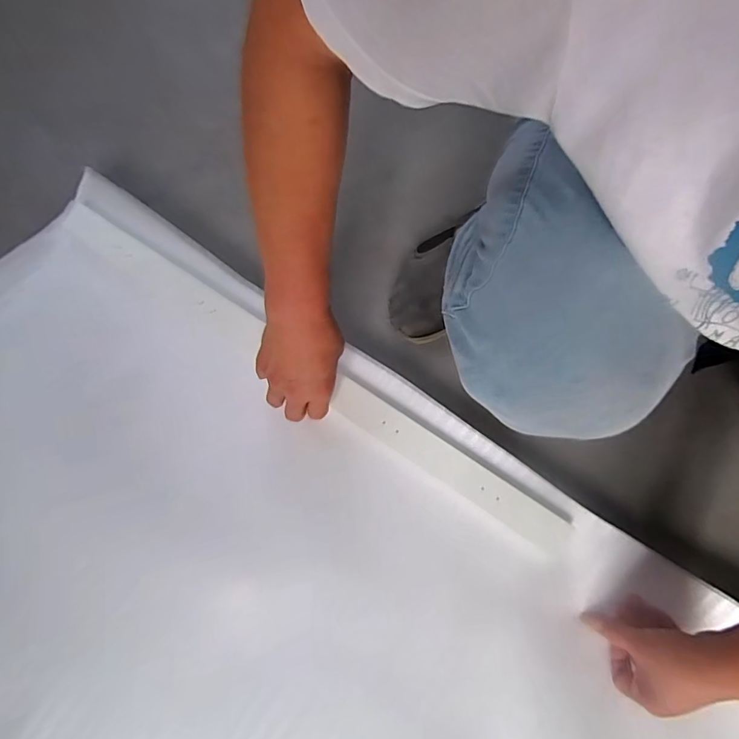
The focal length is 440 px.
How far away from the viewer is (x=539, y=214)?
244 mm

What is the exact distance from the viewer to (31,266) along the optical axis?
541 millimetres

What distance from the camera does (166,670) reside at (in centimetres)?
43.8

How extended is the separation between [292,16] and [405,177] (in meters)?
0.387

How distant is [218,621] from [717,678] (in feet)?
1.477

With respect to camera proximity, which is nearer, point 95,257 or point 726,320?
point 726,320

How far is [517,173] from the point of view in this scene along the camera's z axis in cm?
27.6

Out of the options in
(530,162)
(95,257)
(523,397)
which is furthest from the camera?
(95,257)

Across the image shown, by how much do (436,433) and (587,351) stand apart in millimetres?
301

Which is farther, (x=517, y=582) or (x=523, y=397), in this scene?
(x=517, y=582)

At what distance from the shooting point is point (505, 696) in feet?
1.498

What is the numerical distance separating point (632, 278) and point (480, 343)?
0.079m

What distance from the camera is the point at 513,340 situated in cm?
22.7

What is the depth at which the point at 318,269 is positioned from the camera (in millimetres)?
363

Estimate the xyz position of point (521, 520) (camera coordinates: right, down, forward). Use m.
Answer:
(0.167, 0.165, 0.482)

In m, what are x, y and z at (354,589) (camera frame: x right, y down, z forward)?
(-0.016, 0.240, 0.480)

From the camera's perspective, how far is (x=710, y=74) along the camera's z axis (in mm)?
149

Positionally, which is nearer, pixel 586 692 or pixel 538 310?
pixel 538 310

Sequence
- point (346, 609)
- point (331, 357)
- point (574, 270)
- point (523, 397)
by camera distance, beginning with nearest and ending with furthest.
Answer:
1. point (574, 270)
2. point (523, 397)
3. point (331, 357)
4. point (346, 609)

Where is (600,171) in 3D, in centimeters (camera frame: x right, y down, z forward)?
(10.7, -9.1, 20.3)

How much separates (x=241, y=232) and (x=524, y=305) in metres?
0.501

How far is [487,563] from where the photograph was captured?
19.12 inches

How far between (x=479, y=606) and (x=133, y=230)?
0.612 metres
